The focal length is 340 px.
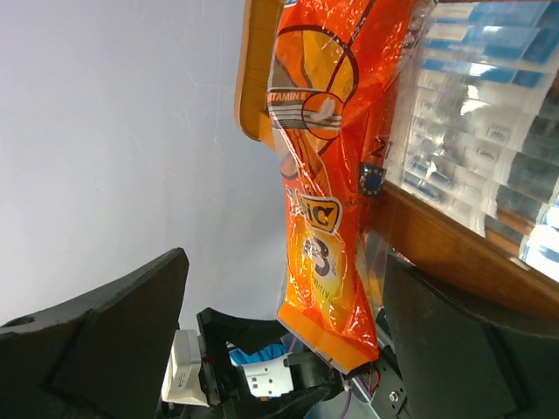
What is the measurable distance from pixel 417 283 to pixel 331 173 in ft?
0.146

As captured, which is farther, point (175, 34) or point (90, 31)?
point (175, 34)

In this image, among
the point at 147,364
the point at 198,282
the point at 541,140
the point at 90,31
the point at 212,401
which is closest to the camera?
the point at 147,364

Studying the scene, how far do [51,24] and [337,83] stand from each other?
1.687 feet

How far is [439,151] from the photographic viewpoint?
0.247 meters

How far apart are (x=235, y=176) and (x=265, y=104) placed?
1.474 feet

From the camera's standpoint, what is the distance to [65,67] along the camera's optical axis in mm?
476

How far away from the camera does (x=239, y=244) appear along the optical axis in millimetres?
761

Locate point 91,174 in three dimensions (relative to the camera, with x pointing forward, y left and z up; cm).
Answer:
(56.0, 31.6, 6.5)

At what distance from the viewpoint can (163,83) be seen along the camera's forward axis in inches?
21.20

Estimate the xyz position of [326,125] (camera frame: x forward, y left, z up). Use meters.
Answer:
(0.113, -0.014, 0.029)

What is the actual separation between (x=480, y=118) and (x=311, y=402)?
0.316 m

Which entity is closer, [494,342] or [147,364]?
[494,342]

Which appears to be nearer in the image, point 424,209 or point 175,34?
point 424,209

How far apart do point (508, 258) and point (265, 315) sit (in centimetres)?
86.7

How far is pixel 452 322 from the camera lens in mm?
81

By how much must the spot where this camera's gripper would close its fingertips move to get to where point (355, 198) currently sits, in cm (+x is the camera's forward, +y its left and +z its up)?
(-3.0, -2.7, 2.4)

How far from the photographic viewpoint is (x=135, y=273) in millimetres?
112

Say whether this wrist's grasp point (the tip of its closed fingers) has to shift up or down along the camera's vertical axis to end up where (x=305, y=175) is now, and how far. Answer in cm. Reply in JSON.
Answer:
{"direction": "up", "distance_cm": 3.2}

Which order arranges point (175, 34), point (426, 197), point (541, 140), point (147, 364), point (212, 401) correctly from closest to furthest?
point (147, 364) → point (541, 140) → point (426, 197) → point (212, 401) → point (175, 34)

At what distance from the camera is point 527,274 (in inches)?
3.60

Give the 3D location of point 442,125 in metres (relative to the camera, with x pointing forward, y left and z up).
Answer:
(0.241, -0.113, 0.062)

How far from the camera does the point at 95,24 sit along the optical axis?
46.7cm

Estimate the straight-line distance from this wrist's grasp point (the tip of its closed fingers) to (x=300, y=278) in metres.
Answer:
0.016

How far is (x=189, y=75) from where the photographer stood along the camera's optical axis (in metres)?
0.549

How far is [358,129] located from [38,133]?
21.87 inches

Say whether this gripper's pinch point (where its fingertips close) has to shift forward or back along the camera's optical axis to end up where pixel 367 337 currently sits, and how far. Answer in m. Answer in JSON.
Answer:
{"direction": "back", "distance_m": 0.025}
